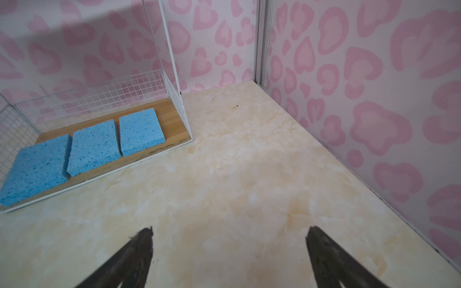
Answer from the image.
In the photo, the bottom board at [175, 132] is found to the left of the gripper.
